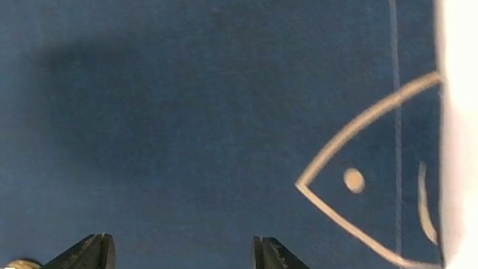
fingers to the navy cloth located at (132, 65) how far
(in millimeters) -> 174 millimeters.
